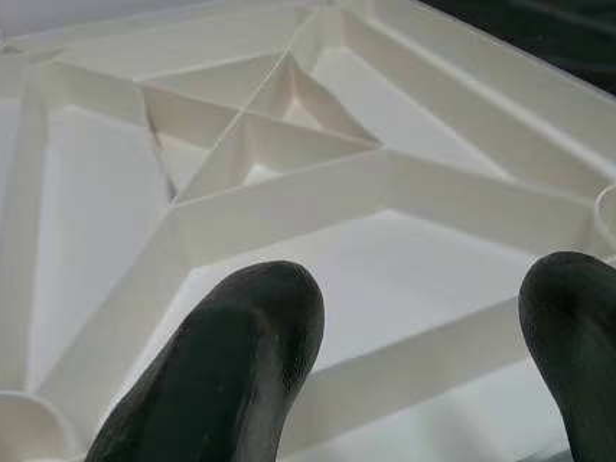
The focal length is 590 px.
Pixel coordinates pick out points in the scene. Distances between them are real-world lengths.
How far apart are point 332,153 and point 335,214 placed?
0.032 meters

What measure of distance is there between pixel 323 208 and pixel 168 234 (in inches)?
2.47

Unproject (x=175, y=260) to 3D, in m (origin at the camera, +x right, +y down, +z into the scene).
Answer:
(-0.049, 0.011, 0.223)

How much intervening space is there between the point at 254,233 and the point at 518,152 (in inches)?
5.03

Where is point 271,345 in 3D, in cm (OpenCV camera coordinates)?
(-0.4, 1.4, 7.4)

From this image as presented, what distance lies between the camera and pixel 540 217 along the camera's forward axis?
0.208 meters

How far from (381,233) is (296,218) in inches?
1.39

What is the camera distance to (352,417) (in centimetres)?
15.8

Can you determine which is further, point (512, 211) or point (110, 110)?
point (110, 110)

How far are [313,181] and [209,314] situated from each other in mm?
164

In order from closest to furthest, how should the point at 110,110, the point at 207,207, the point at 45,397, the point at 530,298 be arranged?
1. the point at 530,298
2. the point at 45,397
3. the point at 207,207
4. the point at 110,110

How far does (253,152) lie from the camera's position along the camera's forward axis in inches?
11.14

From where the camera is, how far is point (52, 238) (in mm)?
260

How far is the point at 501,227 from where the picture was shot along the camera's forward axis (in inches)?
8.67

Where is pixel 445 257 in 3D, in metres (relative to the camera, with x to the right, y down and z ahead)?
(0.053, 0.010, 0.223)

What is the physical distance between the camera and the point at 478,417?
15.5 cm

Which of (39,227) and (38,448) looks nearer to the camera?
(38,448)

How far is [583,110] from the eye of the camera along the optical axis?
0.260 meters

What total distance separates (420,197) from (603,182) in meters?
0.073

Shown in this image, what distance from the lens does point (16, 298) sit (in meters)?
0.219

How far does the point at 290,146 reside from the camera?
27.4cm

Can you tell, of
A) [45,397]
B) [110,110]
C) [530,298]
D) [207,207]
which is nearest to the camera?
[530,298]
